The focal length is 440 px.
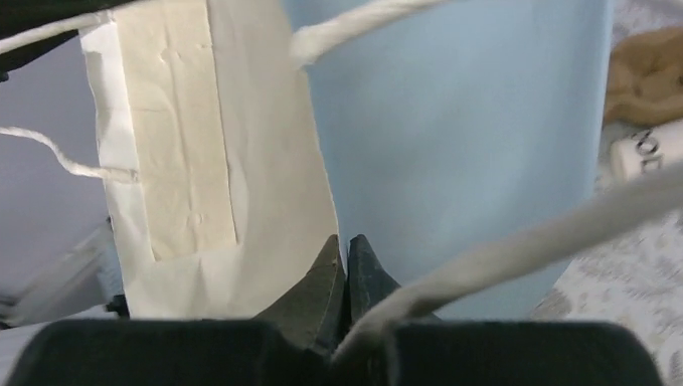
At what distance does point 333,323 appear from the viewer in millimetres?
76

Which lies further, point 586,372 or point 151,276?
point 151,276

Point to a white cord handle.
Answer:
(406, 301)

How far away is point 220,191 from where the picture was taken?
0.684 feet

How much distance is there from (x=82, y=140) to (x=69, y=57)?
12.8 centimetres

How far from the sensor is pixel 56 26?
183 millimetres

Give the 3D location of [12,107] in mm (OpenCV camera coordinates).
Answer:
(-406, -106, 539)

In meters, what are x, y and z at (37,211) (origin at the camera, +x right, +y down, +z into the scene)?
(-0.454, 0.028, 0.654)

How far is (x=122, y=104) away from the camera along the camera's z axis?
19.2cm

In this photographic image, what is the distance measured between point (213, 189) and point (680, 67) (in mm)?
538

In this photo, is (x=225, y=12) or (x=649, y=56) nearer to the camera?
(x=225, y=12)

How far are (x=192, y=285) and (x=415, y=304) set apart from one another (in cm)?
14.9

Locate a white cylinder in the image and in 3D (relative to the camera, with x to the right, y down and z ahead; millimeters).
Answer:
[675,140], at (332, -52, 420)

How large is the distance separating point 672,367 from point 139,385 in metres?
0.52

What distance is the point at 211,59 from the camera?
8.08 inches

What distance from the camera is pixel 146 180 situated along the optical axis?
0.640 feet

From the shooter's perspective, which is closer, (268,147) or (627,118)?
(268,147)

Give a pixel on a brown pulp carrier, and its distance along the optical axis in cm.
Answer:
[670,69], 48.4 cm

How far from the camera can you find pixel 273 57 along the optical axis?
0.22 m

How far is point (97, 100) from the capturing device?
19.4 cm
